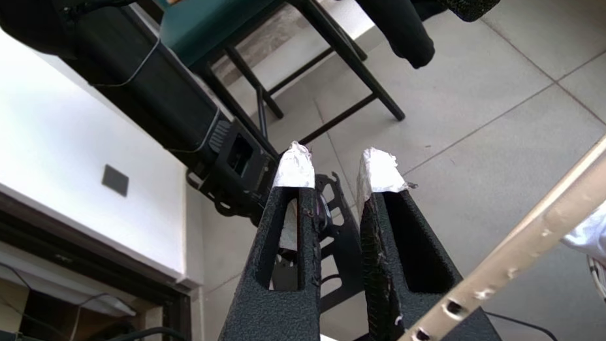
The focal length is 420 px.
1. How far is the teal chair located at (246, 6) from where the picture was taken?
96.8 centimetres.
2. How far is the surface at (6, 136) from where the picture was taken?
110.1 centimetres.
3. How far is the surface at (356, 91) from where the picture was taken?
148.3 centimetres.
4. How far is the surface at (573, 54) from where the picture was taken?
106.4 centimetres.
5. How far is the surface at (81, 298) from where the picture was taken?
133.6 centimetres.
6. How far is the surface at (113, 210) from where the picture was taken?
128.0 centimetres.
